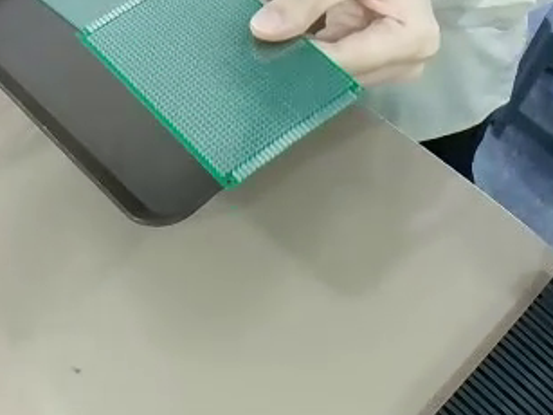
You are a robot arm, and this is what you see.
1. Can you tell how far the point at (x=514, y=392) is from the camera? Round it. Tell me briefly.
Looking through the camera, the point at (x=514, y=392) is about 0.54 m away.
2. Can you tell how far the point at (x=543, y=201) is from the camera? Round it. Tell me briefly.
Looking through the camera, the point at (x=543, y=201) is about 1.58 m away.
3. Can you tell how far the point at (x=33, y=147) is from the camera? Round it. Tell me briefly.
Looking through the camera, the point at (x=33, y=147) is about 0.72 m away.
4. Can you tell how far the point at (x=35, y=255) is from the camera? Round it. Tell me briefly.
Looking through the camera, the point at (x=35, y=255) is about 0.65 m away.
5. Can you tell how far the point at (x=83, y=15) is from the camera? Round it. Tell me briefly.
Looking through the camera, the point at (x=83, y=15) is about 0.54 m away.
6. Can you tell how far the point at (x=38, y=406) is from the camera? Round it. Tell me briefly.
Looking through the camera, the point at (x=38, y=406) is about 0.58 m away.
